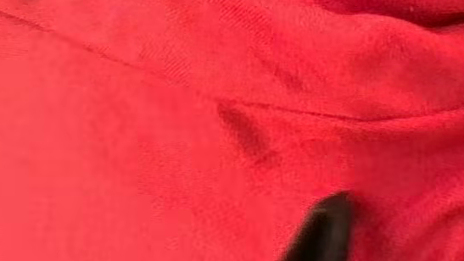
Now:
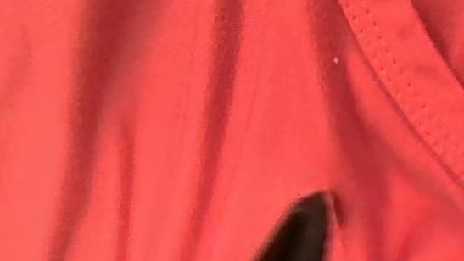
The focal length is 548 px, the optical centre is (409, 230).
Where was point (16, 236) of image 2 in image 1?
out of view
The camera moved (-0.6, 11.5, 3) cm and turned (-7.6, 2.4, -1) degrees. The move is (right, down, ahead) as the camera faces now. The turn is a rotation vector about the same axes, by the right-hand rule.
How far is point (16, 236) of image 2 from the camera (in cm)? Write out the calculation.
Same point in image 1: out of view, so can't triangulate
Depth by eye ≈ 15.9 cm
